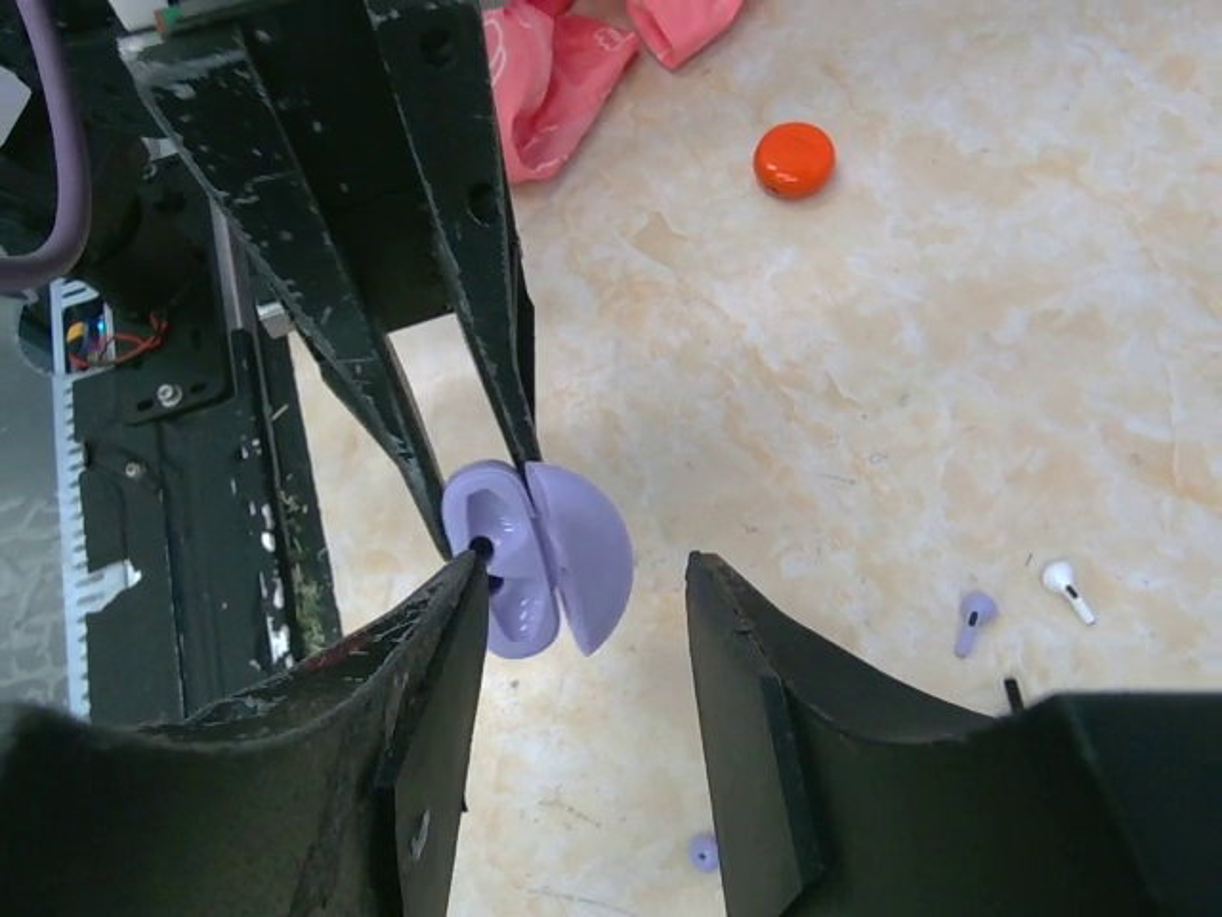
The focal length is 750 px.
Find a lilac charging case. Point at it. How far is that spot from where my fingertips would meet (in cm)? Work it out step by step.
Where the fingertips would meet: pixel (592, 566), depth ≈ 14.9 cm
Lilac charging case: pixel (558, 549), depth ≈ 16.9 cm
Ahead = object depth - fingertip depth = 16.9 - 14.9 = 2.0 cm
Right of the fingertips ≈ -0.8 cm
Down from the fingertips ≈ -0.1 cm
Distance = sqrt(ahead^2 + right^2 + down^2) = sqrt(2.0^2 + (-0.8)^2 + (-0.1)^2) = 2.2 cm
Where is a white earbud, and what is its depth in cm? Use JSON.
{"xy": [1058, 574], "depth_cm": 37.1}
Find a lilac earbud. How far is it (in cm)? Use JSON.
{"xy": [978, 610], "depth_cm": 36.9}
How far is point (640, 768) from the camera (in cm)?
37.4
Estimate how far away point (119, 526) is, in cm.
44.0
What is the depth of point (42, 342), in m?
0.491
